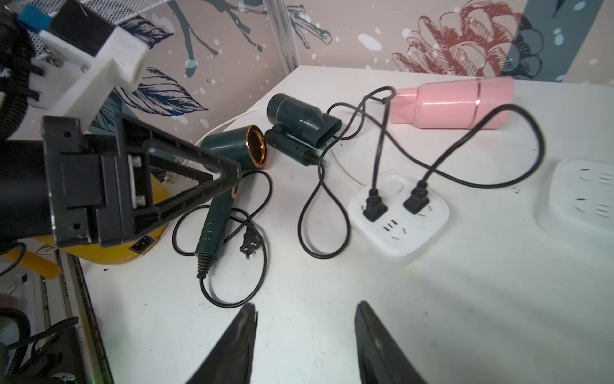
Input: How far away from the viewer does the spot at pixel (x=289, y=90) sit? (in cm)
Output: 59.6 centimetres
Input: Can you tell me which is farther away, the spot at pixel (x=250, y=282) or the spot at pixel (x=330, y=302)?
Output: The spot at pixel (x=250, y=282)
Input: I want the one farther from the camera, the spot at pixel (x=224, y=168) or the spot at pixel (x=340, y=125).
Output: The spot at pixel (x=340, y=125)
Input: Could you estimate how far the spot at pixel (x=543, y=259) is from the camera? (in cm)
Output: 22.1 centimetres
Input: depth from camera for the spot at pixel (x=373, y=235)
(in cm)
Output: 25.2 centimetres
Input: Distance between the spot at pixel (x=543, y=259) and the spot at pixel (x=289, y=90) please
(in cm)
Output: 57.2 centimetres
